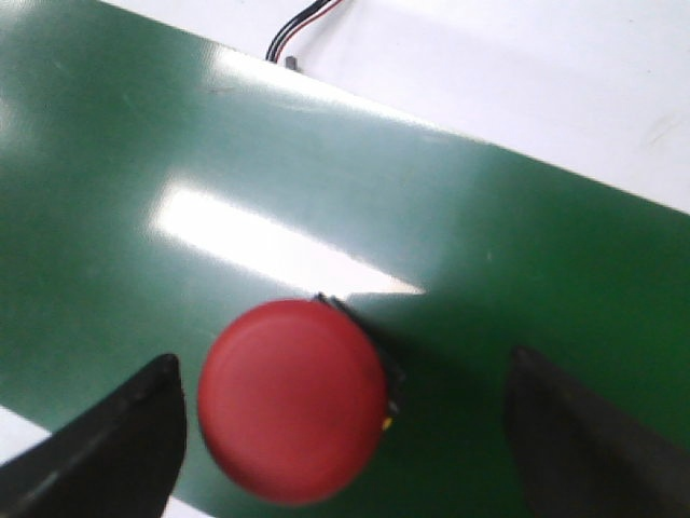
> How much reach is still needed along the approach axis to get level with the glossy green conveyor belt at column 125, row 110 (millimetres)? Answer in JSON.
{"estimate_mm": 104}
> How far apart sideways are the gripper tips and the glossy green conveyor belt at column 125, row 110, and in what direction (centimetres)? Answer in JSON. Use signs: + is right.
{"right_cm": -8}
